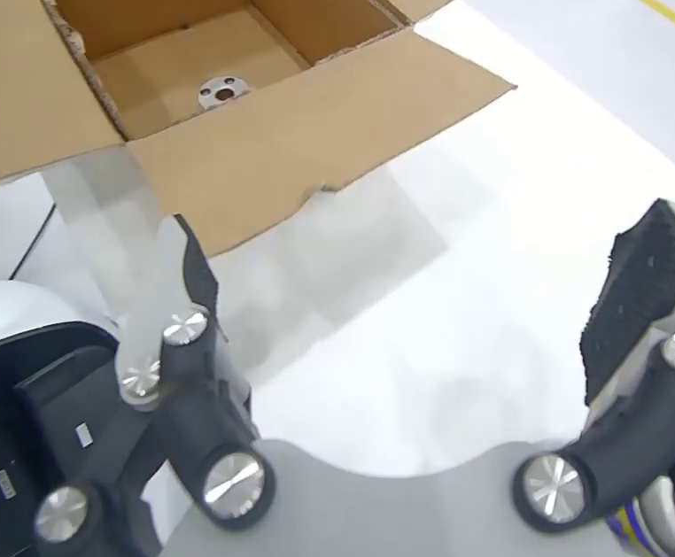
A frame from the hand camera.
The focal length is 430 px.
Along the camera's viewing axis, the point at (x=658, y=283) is 7.6cm out.
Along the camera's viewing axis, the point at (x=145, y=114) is 47.8cm out.
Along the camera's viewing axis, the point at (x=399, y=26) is 32.7cm out.
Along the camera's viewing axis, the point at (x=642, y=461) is 6.3cm out.
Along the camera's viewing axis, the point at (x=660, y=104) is 136.3cm out.
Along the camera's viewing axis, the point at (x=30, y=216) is 120.0cm out.
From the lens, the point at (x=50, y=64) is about 29.4cm away.
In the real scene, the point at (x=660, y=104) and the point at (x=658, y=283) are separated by 184.9cm, point to point.
